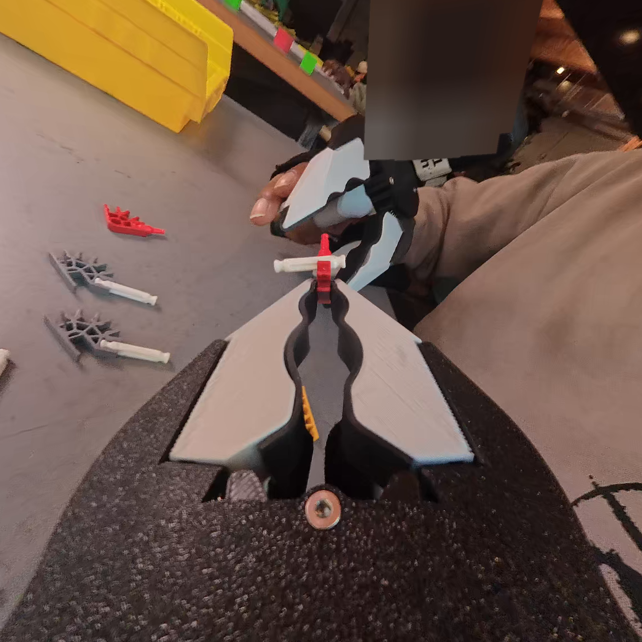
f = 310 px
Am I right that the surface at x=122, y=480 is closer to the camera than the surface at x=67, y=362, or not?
Yep.
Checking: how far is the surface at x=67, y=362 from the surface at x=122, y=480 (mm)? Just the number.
127
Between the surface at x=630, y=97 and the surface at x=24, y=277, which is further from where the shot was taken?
surface at x=630, y=97
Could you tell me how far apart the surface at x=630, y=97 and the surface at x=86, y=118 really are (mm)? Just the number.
5857
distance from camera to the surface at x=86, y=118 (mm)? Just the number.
290
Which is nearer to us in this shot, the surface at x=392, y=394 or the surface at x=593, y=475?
surface at x=392, y=394
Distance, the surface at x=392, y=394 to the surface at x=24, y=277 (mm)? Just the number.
203
